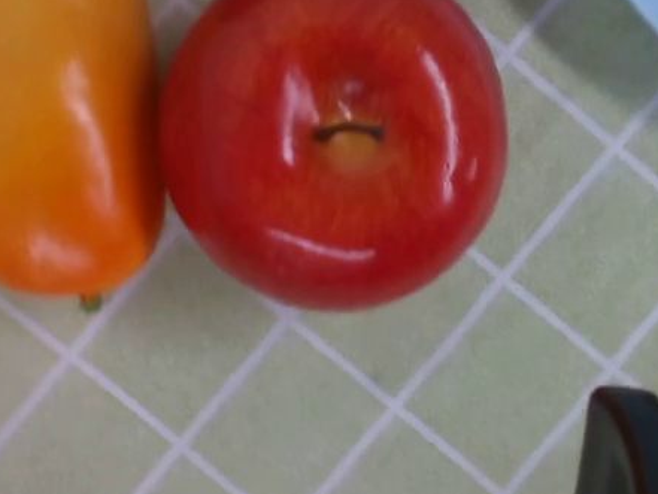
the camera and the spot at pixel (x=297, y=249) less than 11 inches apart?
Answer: yes
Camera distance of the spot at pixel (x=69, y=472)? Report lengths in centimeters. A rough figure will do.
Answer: 25 centimeters or so.
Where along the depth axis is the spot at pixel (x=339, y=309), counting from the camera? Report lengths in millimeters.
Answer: The camera is 200 millimeters from the spot at pixel (x=339, y=309).
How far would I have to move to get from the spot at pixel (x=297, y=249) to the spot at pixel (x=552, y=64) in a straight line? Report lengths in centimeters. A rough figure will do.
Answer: approx 11 centimeters
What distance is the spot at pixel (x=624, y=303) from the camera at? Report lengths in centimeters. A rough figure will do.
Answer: Around 25 centimeters.
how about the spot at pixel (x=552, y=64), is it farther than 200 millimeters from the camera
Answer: yes
